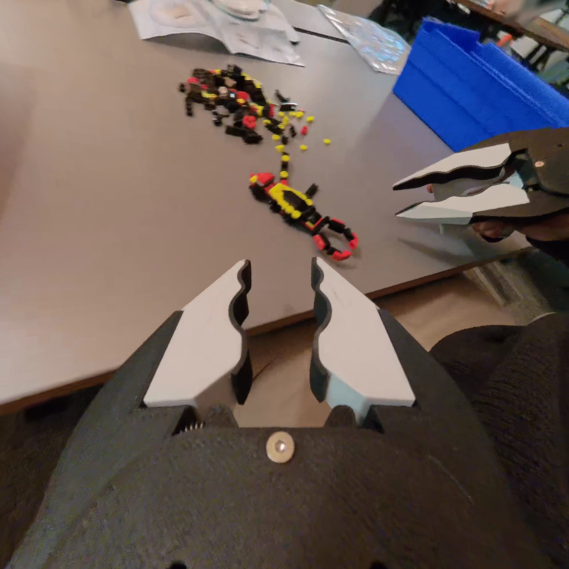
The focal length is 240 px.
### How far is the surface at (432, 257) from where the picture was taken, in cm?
28.9 cm.

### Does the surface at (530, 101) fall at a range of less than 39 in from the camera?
Yes.

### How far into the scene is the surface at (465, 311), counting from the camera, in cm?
27.8 cm.

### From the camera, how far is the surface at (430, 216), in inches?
9.3 in.

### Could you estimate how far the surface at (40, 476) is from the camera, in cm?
59.4 cm.

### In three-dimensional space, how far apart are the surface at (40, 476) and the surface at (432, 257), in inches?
38.9 in.

